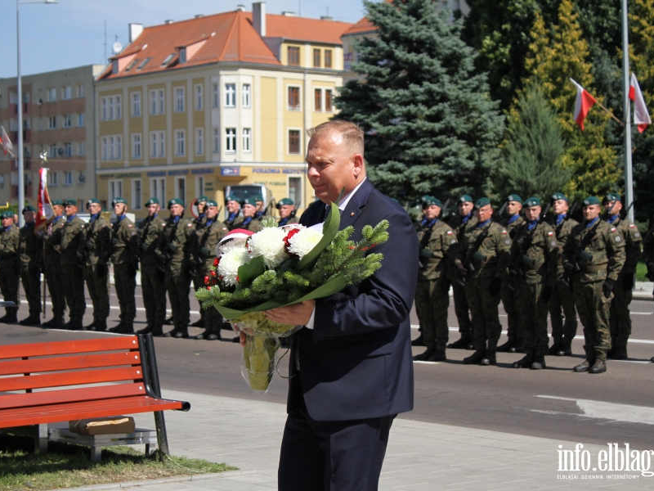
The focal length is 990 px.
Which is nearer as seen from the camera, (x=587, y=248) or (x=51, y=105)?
(x=587, y=248)

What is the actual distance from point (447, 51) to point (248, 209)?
16311 mm

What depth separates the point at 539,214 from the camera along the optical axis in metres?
13.0

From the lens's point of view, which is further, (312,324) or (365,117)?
(365,117)

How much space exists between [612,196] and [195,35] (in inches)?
2426

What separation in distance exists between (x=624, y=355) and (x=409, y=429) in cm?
552

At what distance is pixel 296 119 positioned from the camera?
227 feet

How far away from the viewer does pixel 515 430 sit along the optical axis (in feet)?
26.9

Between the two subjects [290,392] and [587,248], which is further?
[587,248]

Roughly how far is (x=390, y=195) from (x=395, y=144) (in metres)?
1.62

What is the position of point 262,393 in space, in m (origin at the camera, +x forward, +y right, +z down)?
(4.28, -0.28, 0.64)

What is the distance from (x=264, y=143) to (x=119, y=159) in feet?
44.0

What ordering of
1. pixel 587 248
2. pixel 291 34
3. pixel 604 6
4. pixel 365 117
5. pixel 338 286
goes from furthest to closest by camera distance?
pixel 291 34 > pixel 604 6 > pixel 365 117 > pixel 587 248 > pixel 338 286

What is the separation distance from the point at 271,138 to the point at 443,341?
2200 inches

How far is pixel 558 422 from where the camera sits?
8486 mm

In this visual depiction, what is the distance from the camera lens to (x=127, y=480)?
6.09 metres

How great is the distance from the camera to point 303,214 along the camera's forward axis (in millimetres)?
4183

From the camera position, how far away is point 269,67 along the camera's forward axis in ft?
221

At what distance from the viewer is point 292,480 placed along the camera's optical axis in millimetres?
3874

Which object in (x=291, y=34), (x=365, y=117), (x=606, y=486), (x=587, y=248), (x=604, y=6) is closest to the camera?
(x=606, y=486)

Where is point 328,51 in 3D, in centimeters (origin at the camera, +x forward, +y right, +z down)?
(7188, 9, -1416)

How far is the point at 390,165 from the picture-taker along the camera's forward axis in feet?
99.4

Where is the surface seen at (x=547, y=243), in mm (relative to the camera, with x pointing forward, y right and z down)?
(12594, 2810, -26)
